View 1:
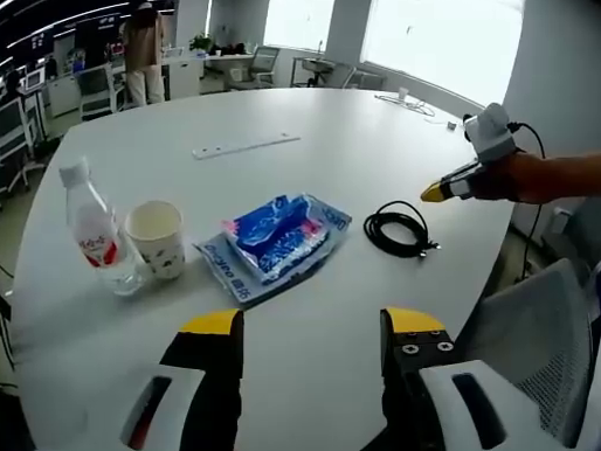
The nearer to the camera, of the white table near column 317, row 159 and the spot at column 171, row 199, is the spot at column 171, row 199.
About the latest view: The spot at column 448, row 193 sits 33 cm from the camera.
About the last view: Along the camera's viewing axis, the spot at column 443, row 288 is 32 cm out.
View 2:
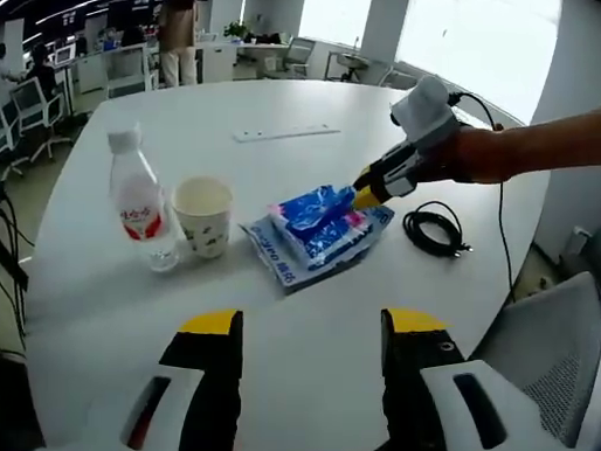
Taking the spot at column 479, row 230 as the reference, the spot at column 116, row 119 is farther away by 15 cm.
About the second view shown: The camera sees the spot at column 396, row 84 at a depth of 209 cm.
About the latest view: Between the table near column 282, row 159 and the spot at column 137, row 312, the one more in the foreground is the spot at column 137, row 312.
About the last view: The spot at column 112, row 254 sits 26 cm from the camera.
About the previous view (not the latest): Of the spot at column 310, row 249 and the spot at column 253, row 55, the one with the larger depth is the spot at column 253, row 55.
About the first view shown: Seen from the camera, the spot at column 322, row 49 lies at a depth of 277 cm.
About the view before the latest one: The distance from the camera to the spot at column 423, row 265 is 35 cm.
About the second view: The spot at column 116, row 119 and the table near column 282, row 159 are 58 cm apart.
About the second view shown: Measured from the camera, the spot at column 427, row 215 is 41 cm away.
